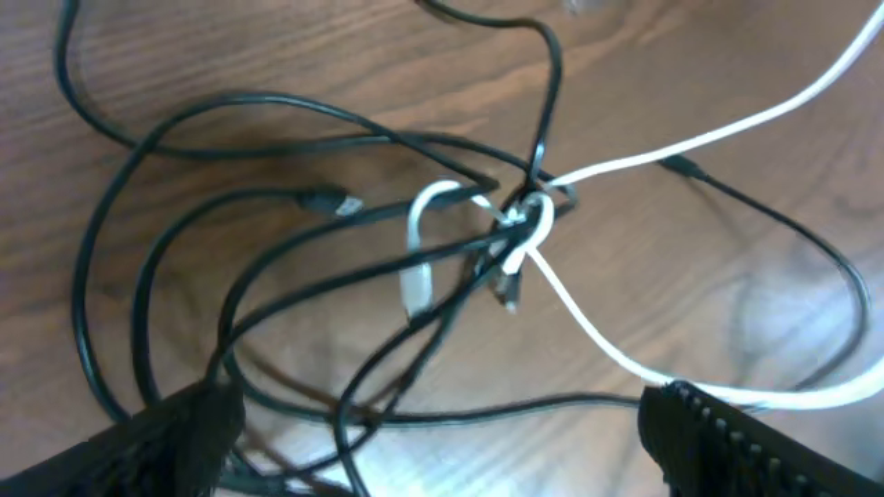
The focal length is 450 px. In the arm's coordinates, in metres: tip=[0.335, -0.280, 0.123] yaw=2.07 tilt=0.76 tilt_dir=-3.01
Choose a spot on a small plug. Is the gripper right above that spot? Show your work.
Small plug: at (680, 164)
Where the gripper would land: (354, 381)
Gap right in the image ~ 0.214 m
Gap up in the image ~ 0.142 m
Image right, in the arm's axes = (cos(yaw), sin(yaw)) = (cos(2.07), sin(2.07)) = (-0.479, 0.878)
Image up, in the arm's axes = (-sin(yaw), cos(yaw)) = (-0.878, -0.479)
Move = gap right * image right + gap up * image up = 0.214 * (-0.479, 0.878) + 0.142 * (-0.878, -0.479) = (-0.227, 0.120) m
Target = tip + move = (0.335, -0.280) + (-0.227, 0.120) = (0.108, -0.160) m
Distance to move = sqrt((-0.227)**2 + 0.120**2) = 0.257 m
Lined up (within 0.02 m)? 0.257 >= 0.02, so no
